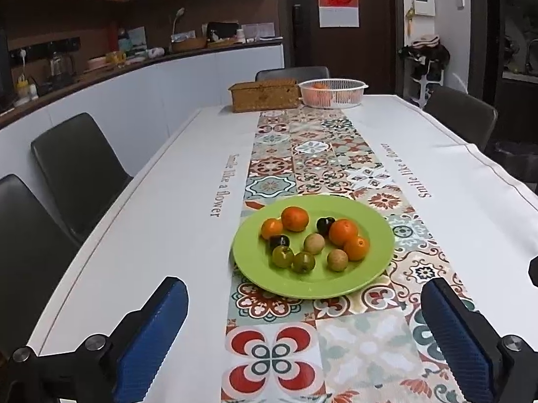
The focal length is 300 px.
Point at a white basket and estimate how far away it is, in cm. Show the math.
Position in the image: (342, 93)
Edges: (301, 93), (363, 93)
Span in pixels = 363 - 301 = 62 px
Real span ≈ 23.3 cm
Depth = focal length * real span / span in pixels = 300 * 23.3 / 62 = 112.7 cm
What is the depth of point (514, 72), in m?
1.768
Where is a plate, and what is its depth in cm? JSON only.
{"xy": [317, 284], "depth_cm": 34.4}
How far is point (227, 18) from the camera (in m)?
1.919
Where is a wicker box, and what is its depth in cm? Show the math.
Position in the image: (276, 93)
Edges: (232, 97), (298, 92)
Span in pixels = sqrt((298 - 232)^2 + (97 - 92)^2) = 66 px
Real span ≈ 24.9 cm
Depth = focal length * real span / span in pixels = 300 * 24.9 / 66 = 113.2 cm
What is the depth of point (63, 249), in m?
0.657
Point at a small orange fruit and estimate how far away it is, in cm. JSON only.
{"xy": [295, 218], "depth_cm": 43.2}
